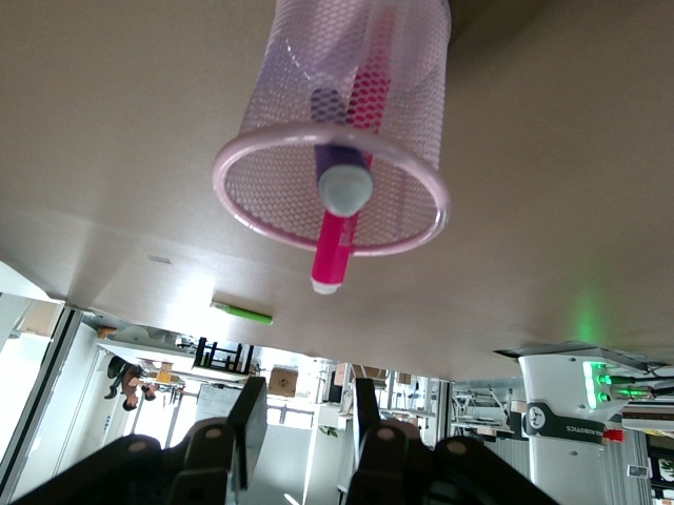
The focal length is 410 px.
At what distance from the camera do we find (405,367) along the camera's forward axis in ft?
4.081

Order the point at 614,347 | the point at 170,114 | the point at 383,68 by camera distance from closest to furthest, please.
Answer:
the point at 383,68 < the point at 170,114 < the point at 614,347

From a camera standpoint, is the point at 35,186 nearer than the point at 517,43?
No

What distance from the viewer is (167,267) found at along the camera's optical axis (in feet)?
1.999

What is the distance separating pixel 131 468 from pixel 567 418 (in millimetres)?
752

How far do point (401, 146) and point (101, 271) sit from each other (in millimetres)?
711

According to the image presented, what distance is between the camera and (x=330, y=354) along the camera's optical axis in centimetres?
118.1

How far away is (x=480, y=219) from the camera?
1.108 feet

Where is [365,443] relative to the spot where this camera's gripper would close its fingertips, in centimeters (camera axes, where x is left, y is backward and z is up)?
(-1.8, 5.1, 0.7)

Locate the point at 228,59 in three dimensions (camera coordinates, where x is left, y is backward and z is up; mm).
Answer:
(60, -219, 105)

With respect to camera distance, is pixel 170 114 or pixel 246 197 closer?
pixel 246 197

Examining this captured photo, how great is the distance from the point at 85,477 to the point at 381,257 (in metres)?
0.368

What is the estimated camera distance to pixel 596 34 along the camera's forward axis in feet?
0.575

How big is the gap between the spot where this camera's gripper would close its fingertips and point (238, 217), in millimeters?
83

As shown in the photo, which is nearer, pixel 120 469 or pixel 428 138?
pixel 120 469

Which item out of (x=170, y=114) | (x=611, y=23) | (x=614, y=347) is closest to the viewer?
(x=611, y=23)

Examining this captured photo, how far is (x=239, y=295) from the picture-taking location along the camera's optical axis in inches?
27.47

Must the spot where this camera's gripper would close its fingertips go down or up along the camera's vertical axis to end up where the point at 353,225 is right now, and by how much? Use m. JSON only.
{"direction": "up", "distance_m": 0.072}

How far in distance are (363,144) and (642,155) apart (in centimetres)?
21.2

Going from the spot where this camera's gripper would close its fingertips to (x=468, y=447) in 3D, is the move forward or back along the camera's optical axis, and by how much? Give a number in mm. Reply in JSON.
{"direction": "back", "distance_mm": 57}

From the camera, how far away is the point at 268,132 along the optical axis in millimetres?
120

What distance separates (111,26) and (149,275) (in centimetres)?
51.8

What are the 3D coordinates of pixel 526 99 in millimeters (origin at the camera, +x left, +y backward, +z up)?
(-98, -214, 82)

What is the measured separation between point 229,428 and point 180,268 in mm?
528

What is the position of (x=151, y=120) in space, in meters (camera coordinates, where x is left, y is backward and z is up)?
(0.130, -0.279, 0.092)

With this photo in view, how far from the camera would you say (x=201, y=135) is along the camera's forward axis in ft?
0.941

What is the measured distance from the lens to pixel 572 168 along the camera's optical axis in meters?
0.260
